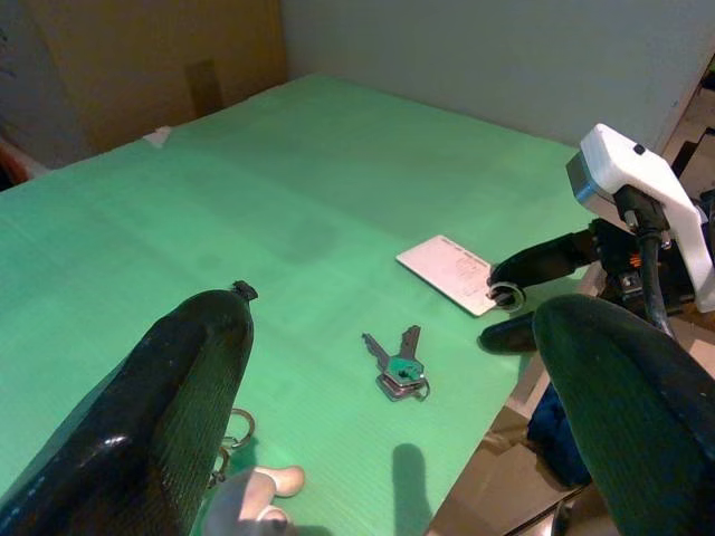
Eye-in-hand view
1. What's farther from the viewpoint: the point at (134, 290) or the point at (200, 345)?
I think the point at (134, 290).
2. Camera-to-point at (366, 188) range in centimetres?
Roughly 44 cm from the viewpoint.
3. The point at (95, 115) or the point at (469, 228), which one's closer?
The point at (469, 228).
4. Less than 20 cm between the lens and the point at (235, 447)? Return a boolean.
false
5. how far is it the point at (366, 188) to the point at (95, 115)
Measure in centimetres.
It's about 32 cm.
6. How much distance separates the camera from the point at (444, 261) in centimetres?
Roughly 36 cm.
